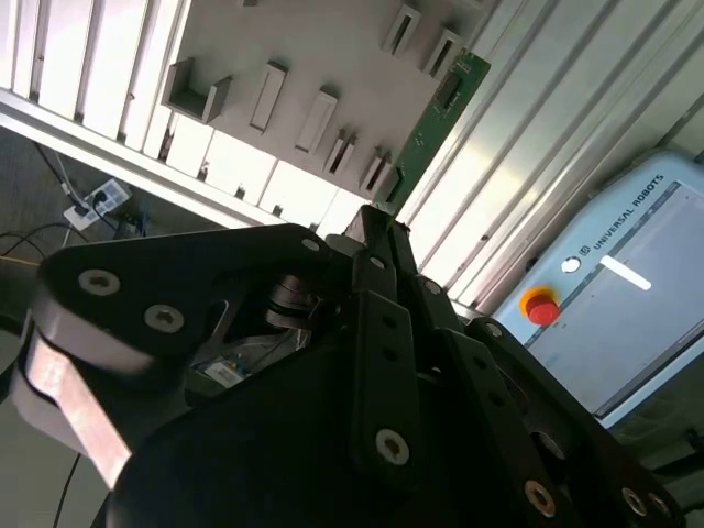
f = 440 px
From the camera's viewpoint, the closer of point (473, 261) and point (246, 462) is point (246, 462).
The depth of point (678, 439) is 1.852 m.
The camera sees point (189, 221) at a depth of 1.393 m.
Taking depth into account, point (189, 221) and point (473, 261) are 1.141 m apart.
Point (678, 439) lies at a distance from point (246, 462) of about 2.405 m.
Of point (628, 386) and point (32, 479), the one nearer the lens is point (628, 386).
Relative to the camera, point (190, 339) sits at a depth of 0.073 m.
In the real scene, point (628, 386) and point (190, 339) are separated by 0.563 m, point to point.
